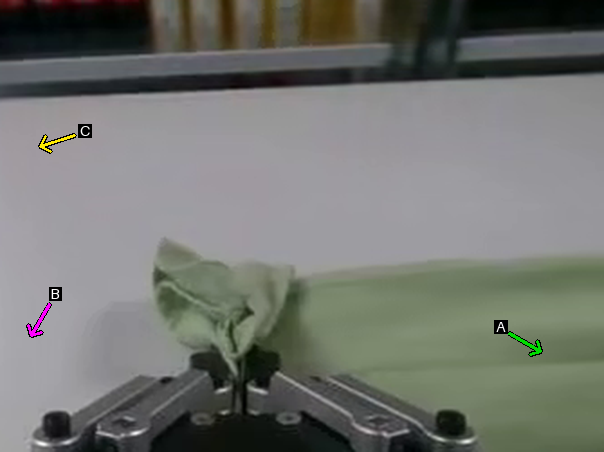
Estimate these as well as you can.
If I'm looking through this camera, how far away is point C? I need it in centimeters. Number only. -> 44.8
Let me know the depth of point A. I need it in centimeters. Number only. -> 27.4
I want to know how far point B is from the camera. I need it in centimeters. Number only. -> 25.5
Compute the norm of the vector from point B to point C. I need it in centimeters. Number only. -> 24.0
